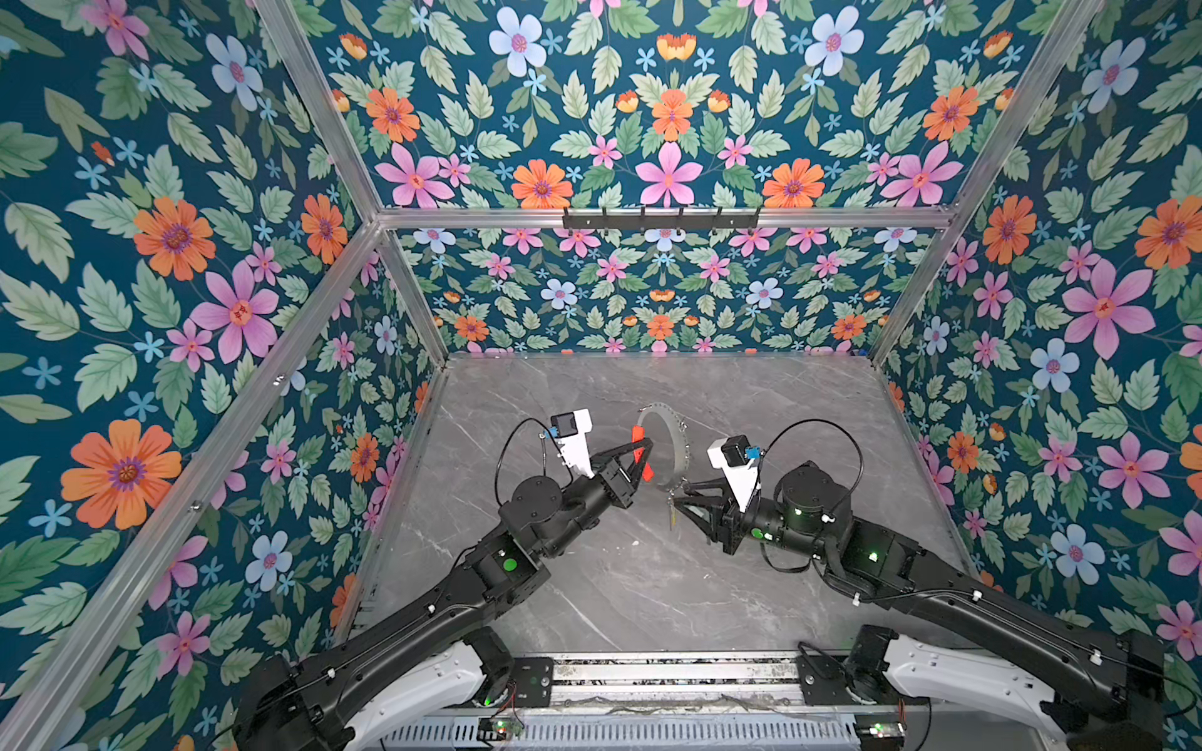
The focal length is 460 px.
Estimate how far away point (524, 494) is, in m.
0.520
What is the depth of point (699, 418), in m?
1.109
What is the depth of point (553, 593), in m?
0.852
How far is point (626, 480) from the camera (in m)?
0.617
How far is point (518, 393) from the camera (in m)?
1.152
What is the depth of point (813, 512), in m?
0.501
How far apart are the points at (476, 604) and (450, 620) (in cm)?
2.9
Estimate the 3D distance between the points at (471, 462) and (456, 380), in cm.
25.7
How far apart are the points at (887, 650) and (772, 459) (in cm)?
44.7
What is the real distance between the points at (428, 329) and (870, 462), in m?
1.112
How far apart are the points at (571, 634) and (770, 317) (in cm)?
86.2
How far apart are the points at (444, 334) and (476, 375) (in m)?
0.149
